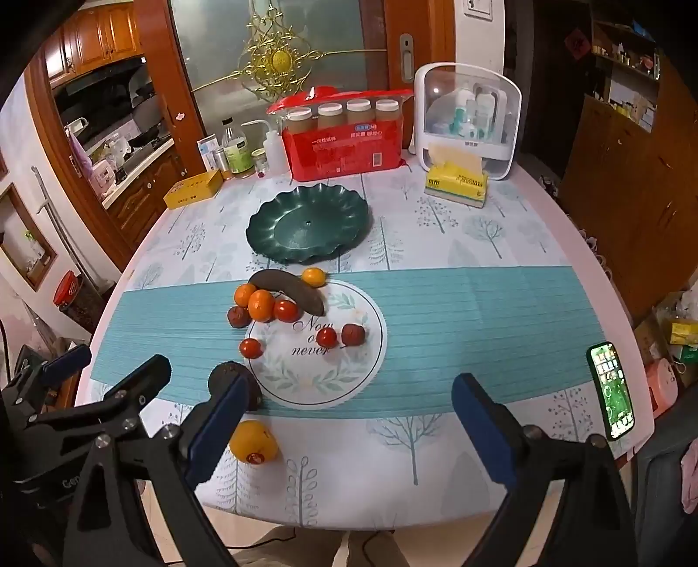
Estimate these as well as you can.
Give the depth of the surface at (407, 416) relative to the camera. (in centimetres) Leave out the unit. 28.9
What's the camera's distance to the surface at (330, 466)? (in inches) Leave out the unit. 10.3
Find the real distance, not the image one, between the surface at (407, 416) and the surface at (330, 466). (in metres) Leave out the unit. 0.109
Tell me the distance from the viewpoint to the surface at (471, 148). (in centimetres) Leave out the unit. 50.5
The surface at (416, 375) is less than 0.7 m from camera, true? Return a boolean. true
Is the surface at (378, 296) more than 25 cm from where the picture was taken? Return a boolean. true
